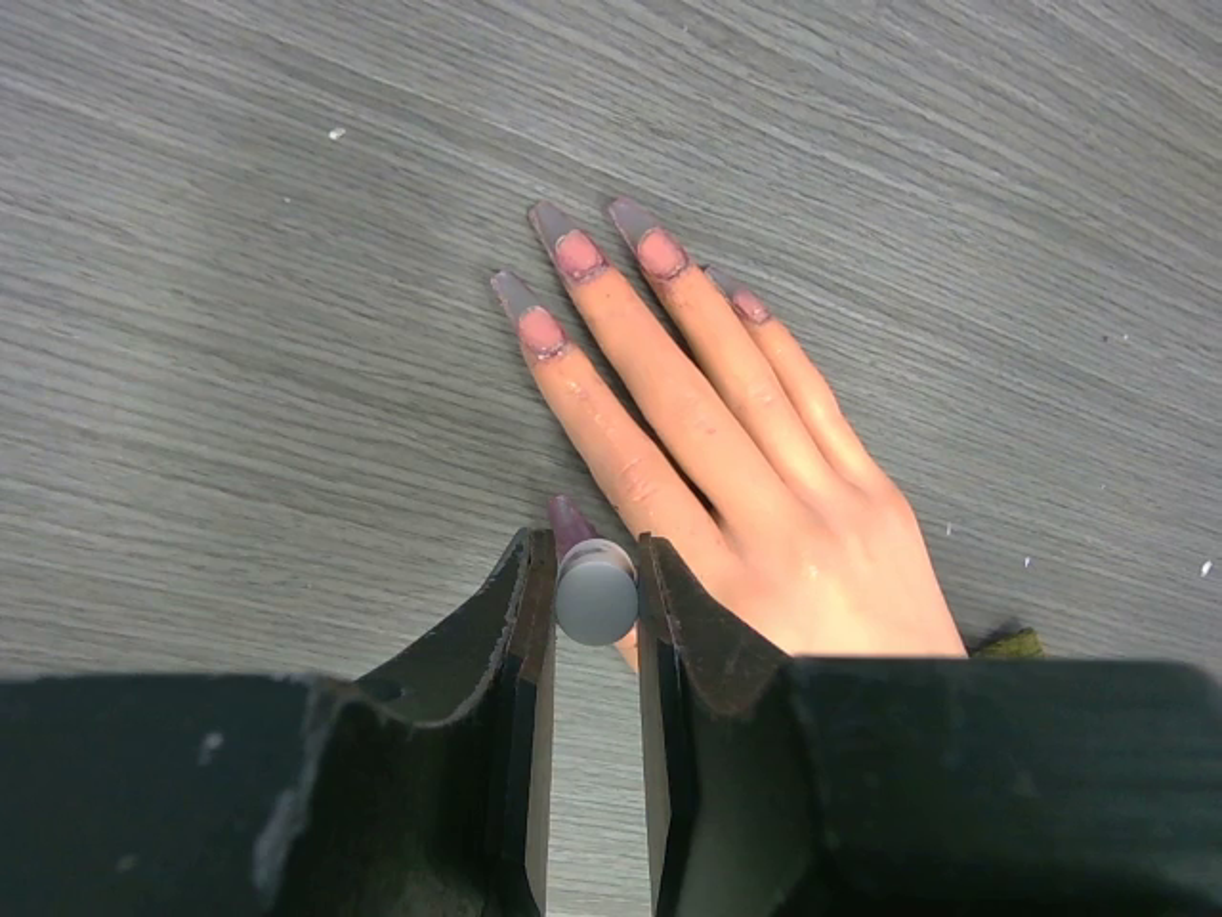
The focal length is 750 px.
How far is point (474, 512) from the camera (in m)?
0.193
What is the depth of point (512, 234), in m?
0.183
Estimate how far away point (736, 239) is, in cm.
19.8
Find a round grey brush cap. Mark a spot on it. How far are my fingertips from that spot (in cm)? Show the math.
Where the fingertips would meet: pixel (596, 554), depth ≈ 14.9 cm
Round grey brush cap: pixel (596, 577), depth ≈ 13.9 cm
Ahead = object depth - fingertip depth = 13.9 - 14.9 = -1.0 cm
Right of the fingertips ≈ 0.0 cm
Down from the fingertips ≈ 0.3 cm
Distance = sqrt(ahead^2 + right^2 + down^2) = sqrt((-1.0)^2 + 0.0^2 + 0.3^2) = 1.0 cm
